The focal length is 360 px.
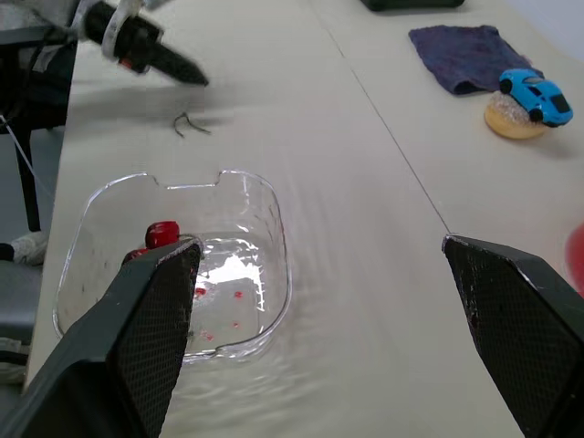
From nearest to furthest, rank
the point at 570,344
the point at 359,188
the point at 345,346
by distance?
the point at 570,344 < the point at 345,346 < the point at 359,188

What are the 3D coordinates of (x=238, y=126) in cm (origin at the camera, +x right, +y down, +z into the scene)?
(-6.6, -11.6, 44.0)

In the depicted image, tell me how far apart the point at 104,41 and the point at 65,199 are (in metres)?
0.171

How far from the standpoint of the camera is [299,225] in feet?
1.169

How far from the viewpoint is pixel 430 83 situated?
51.2 cm

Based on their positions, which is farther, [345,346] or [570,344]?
[345,346]

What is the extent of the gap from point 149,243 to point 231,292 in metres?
0.087

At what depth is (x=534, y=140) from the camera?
44.9 centimetres

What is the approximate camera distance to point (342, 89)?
0.494 m

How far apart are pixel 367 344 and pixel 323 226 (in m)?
0.120

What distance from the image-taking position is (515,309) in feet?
0.233

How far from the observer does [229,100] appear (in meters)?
0.468

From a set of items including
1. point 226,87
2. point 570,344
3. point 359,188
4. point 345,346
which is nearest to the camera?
point 570,344

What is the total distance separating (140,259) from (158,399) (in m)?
0.028

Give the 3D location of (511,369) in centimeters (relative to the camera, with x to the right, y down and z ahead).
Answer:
(4.5, 3.0, 7.3)

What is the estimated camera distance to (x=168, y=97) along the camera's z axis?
468mm

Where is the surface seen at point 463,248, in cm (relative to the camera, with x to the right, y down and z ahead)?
(4.4, 0.7, 9.3)

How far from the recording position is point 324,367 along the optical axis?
10.90 inches

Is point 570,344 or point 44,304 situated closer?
point 570,344

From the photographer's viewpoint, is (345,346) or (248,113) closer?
(345,346)

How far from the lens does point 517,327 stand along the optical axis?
0.231ft

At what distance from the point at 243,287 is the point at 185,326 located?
232mm

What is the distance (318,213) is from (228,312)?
133 mm
